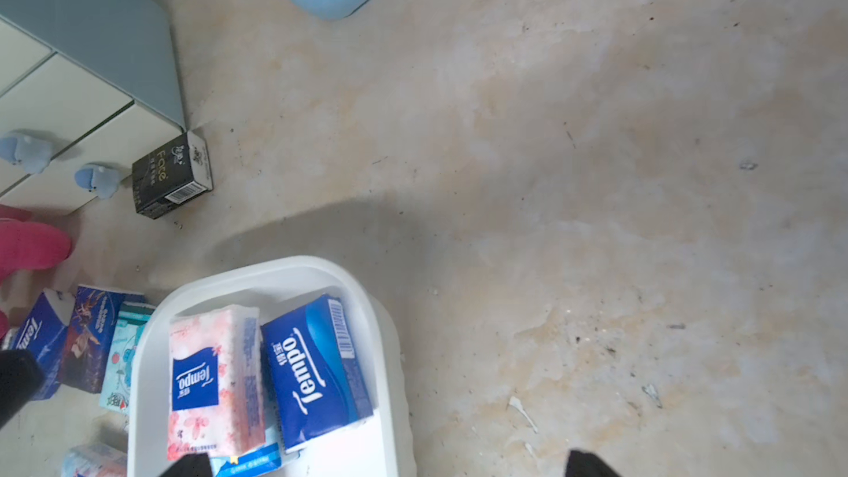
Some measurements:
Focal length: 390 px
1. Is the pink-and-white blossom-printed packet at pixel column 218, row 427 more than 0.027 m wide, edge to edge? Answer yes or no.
Yes.
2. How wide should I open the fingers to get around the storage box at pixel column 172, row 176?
Roughly 0.070 m.
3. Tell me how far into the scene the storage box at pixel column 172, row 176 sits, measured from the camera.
Roughly 0.315 m.
